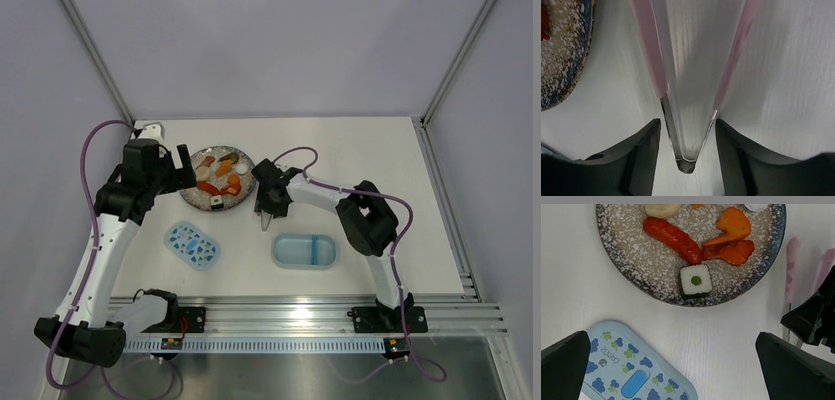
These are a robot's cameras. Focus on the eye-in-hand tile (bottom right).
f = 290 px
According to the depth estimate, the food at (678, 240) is 38.4 cm from the camera.
